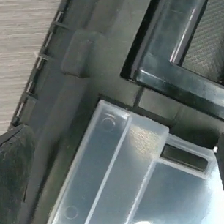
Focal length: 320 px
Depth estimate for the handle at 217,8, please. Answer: Approximately 15.3 centimeters.
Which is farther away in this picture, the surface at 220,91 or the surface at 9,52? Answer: The surface at 9,52.
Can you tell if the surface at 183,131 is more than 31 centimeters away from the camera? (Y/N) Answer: N.
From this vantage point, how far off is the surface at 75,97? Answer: Approximately 14.6 centimeters.
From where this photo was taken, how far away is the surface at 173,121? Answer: Approximately 14.7 centimeters.
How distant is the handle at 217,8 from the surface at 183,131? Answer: Approximately 6.4 centimeters.
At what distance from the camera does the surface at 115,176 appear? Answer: Approximately 14.1 centimeters.
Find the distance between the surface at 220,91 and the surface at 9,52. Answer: Approximately 24.3 centimeters.
